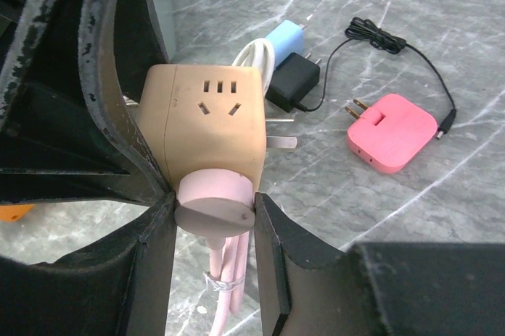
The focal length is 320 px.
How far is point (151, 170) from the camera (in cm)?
12.7
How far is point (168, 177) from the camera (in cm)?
14.2
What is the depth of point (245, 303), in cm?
25.5
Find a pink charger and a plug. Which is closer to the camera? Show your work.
Pink charger: at (392, 129), depth ≈ 27.4 cm
Plug: at (296, 74), depth ≈ 30.6 cm
Compare the depths: 27.4 < 30.6
Closer: pink charger
